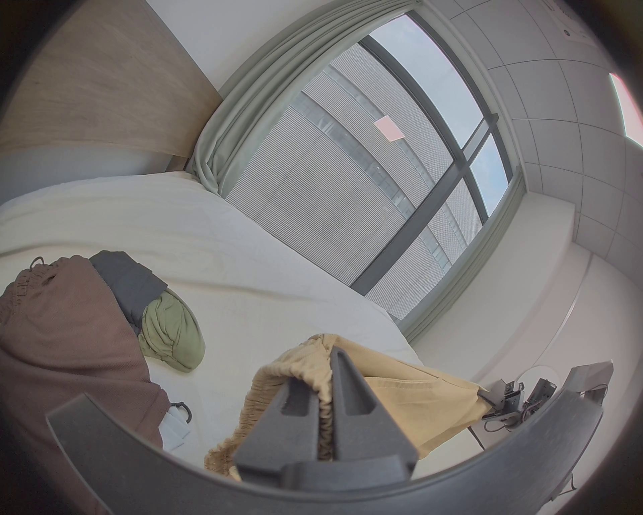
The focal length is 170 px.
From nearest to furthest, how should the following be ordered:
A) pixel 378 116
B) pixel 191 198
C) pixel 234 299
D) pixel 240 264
pixel 234 299 < pixel 240 264 < pixel 191 198 < pixel 378 116

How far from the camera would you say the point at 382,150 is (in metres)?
1.151

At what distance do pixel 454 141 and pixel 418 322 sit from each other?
1.834 meters

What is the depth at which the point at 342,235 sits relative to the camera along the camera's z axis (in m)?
1.362

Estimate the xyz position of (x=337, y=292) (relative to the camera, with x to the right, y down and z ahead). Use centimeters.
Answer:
(10.1, 21.4, 105.6)

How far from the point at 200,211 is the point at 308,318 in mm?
615

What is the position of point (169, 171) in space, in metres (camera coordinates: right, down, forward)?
(-0.786, -0.445, 0.659)

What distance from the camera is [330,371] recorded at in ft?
0.205

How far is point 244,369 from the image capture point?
278 millimetres

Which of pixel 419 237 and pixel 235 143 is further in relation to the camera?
pixel 419 237

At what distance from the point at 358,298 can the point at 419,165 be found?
1.233 m

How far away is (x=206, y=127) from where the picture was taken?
26.56 inches

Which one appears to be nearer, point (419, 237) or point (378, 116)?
point (378, 116)

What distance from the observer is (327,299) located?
858 millimetres

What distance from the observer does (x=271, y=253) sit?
834 millimetres

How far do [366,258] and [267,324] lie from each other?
122.1 centimetres

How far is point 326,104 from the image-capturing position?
3.047 feet

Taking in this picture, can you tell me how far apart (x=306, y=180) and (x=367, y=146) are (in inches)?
20.79

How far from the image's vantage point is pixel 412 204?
55.30 inches

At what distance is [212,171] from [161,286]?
0.887 metres

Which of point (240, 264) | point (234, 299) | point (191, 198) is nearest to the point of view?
point (234, 299)

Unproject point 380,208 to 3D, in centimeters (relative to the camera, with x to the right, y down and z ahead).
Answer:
(48.5, -40.2, 135.1)

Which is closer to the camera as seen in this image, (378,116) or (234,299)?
(234,299)
